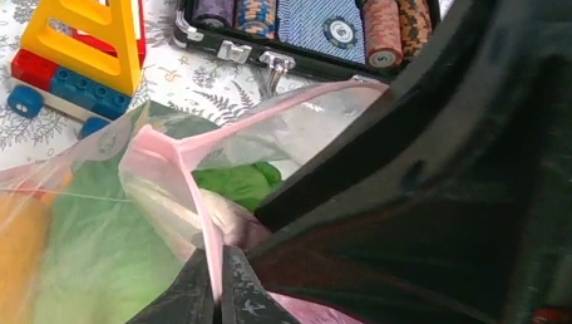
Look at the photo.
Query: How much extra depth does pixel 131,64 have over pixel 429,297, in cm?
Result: approximately 25.4 centimeters
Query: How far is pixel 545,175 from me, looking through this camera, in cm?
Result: approximately 9.7 centimeters
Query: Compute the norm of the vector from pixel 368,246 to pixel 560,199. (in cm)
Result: approximately 5.2 centimeters
